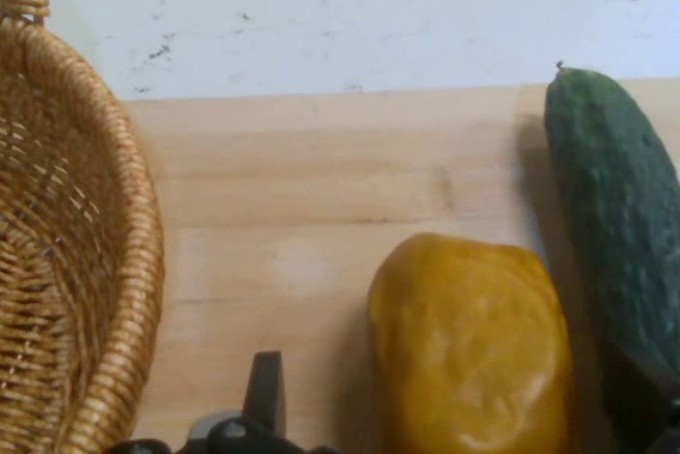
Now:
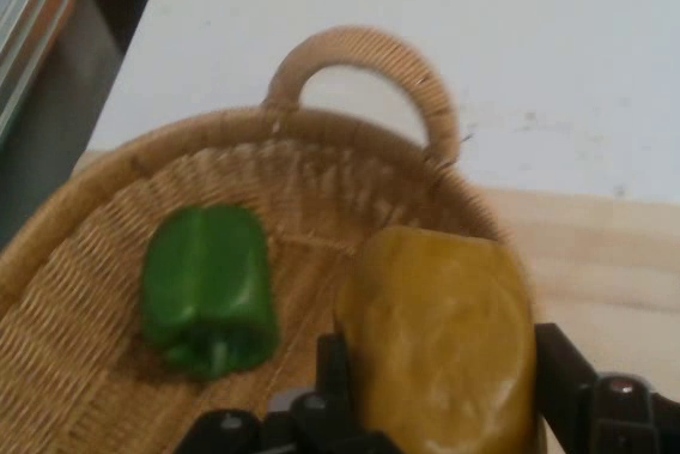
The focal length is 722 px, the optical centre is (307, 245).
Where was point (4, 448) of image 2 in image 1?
out of view
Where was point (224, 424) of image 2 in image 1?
on the gripper
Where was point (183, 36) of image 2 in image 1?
out of view
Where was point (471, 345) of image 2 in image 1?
moved
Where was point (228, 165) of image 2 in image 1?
out of view
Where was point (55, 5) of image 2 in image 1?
out of view
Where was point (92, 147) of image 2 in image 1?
out of view
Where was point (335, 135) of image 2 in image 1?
out of view
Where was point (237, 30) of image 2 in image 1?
out of view
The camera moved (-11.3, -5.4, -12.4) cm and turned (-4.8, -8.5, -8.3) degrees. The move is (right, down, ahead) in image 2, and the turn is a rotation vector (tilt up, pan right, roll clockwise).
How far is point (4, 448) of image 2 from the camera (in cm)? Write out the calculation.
Same point in image 1: out of view, so can't triangulate
Depth ≈ 35.9 cm
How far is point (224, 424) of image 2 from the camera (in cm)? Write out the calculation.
Same point in image 1: it moves with the camera, so can't triangulate
Depth ≈ 13.0 cm
